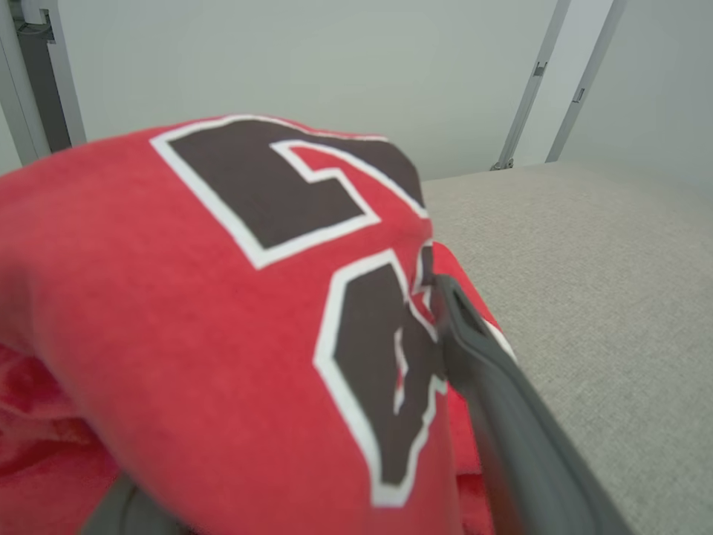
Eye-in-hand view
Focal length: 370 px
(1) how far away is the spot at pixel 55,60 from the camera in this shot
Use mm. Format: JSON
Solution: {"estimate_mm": 400}
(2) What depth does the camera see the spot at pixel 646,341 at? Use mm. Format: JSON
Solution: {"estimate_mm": 263}
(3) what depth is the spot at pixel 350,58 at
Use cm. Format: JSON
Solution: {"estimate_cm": 61.7}
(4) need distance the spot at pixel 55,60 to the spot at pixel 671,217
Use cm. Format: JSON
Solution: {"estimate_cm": 80.1}
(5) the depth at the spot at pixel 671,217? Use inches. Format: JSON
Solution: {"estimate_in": 18.6}
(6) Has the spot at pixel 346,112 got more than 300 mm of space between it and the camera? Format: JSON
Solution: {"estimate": true}
